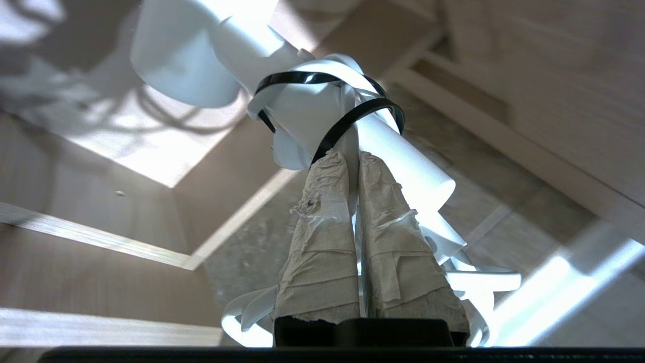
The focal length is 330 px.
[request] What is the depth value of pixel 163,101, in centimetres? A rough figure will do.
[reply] Close to 36 centimetres.
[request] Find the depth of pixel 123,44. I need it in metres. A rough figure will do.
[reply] Around 0.30 metres.
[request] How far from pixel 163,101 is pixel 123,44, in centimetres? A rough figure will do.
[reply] About 7 centimetres apart.
